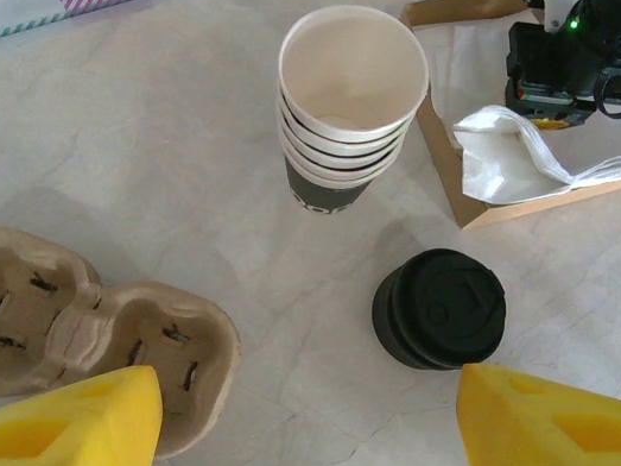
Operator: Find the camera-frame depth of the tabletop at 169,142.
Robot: about 43 centimetres
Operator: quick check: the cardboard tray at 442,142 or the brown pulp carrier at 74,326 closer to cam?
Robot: the brown pulp carrier
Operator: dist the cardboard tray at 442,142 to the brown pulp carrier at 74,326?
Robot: about 33 centimetres
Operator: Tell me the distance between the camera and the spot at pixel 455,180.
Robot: about 41 centimetres
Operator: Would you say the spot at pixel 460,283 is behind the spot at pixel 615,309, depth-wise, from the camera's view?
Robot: no
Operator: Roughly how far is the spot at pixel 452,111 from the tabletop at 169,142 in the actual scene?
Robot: about 26 centimetres
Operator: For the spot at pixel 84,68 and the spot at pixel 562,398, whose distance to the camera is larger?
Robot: the spot at pixel 84,68
